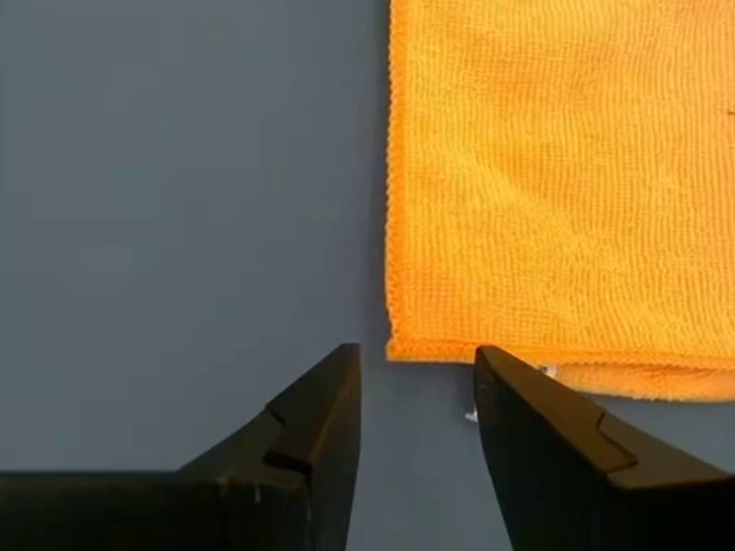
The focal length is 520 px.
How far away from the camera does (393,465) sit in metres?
0.148

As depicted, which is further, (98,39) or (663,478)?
(98,39)

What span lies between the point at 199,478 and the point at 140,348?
0.425 feet

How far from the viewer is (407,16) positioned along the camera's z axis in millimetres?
168

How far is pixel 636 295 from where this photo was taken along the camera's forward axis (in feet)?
0.499

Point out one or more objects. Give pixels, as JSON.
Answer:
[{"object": "small white tag", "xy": [548, 370]}]

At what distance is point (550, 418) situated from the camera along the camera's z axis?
2.82 inches

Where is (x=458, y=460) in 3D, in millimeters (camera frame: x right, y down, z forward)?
(26, 53, 149)

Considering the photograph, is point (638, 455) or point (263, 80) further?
point (263, 80)

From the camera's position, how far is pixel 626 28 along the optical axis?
17.0cm

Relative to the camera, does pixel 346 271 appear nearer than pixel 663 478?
No

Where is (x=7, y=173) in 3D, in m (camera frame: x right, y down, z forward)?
(-0.113, -0.032, 0.160)

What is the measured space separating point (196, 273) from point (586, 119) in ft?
0.430

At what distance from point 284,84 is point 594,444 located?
0.144 meters

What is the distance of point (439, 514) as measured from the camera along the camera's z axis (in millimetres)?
146

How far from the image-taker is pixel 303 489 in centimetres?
5.5

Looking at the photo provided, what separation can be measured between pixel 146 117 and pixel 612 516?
16.5 cm

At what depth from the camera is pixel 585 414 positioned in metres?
0.072
